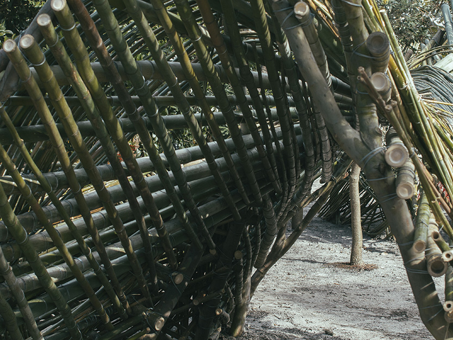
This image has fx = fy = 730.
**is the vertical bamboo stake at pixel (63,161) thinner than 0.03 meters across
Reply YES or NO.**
NO

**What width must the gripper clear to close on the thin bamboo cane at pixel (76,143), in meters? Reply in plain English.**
In reality, the thin bamboo cane at pixel (76,143) is 0.06 meters wide.

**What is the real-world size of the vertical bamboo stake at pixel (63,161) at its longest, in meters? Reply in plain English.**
From one end to the other, the vertical bamboo stake at pixel (63,161) is roughly 1.89 meters.

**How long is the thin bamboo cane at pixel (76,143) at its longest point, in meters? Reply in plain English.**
The actual length of the thin bamboo cane at pixel (76,143) is close to 1.88 meters.

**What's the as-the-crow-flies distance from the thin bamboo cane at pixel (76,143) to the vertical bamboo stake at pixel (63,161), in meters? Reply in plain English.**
The thin bamboo cane at pixel (76,143) and the vertical bamboo stake at pixel (63,161) are 0.15 meters apart.

